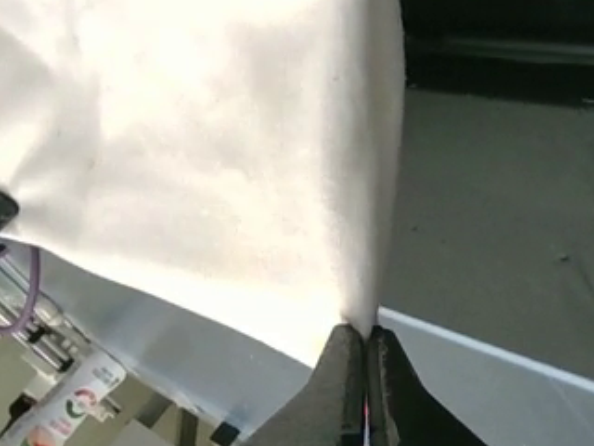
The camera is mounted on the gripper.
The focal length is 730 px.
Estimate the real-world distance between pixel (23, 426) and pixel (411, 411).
94.2 cm
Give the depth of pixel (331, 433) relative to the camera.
8.8 cm
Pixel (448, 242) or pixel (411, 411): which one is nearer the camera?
Pixel (411, 411)
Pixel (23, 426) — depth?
93.7 cm
